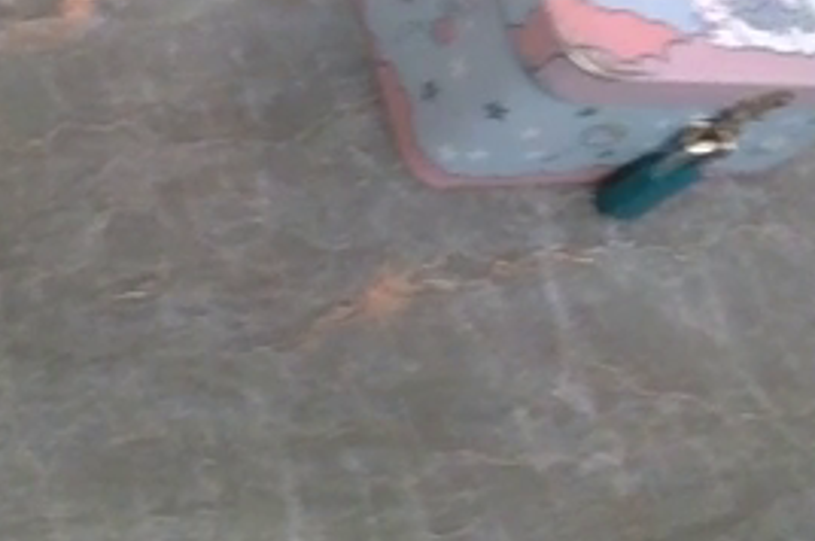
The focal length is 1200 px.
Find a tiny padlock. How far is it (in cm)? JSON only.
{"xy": [664, 171], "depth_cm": 36.6}
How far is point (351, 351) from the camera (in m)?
0.31
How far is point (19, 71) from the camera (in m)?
0.30
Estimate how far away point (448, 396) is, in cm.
32.2
